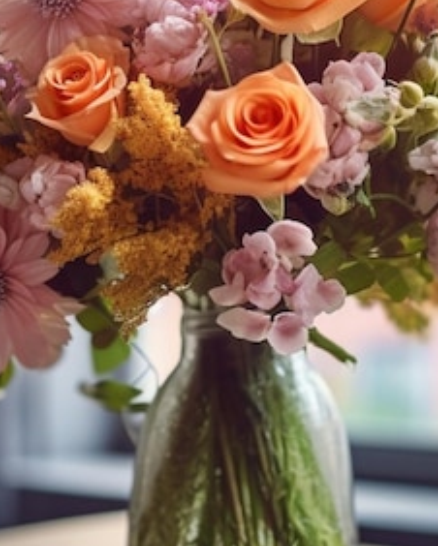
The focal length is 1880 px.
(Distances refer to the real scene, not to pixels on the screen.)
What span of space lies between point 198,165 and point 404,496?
4.00 feet

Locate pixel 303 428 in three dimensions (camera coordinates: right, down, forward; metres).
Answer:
(0.06, 0.12, 1.41)

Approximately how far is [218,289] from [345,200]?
0.10m

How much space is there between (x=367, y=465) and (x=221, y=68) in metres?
1.28

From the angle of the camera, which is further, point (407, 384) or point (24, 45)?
point (407, 384)

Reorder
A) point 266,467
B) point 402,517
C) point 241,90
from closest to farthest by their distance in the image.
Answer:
1. point 241,90
2. point 266,467
3. point 402,517

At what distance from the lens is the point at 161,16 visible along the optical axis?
123 cm

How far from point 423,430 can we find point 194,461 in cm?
112

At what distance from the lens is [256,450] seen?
139 cm

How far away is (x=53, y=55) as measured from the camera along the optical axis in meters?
1.26

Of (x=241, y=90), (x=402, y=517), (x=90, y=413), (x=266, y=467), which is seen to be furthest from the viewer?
(x=90, y=413)

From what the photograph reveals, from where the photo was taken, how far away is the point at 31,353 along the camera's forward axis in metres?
1.33

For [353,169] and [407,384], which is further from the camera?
[407,384]

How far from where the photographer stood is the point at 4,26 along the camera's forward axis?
127 centimetres

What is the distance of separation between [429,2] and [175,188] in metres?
0.22

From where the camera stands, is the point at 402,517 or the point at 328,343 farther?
the point at 402,517

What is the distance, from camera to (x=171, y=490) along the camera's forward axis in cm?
141

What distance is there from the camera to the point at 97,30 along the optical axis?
126 centimetres

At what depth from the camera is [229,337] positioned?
1.41 m

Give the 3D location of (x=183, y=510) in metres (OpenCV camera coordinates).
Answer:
(-0.03, 0.17, 1.40)

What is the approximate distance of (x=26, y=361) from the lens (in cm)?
133

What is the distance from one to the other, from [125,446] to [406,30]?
57.1 inches

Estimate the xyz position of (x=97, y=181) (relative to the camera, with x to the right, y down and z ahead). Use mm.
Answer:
(-78, -59, 1210)
